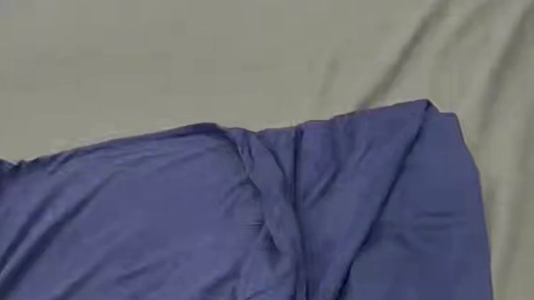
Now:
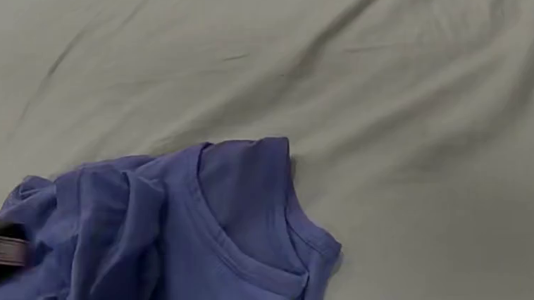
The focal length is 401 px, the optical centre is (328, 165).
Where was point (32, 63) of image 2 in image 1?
out of view
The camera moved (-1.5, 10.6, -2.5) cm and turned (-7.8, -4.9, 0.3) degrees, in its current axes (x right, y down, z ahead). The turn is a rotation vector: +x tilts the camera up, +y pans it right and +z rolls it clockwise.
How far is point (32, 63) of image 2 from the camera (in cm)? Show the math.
Match in image 1: out of view, so can't triangulate
Estimated depth: about 47.5 cm
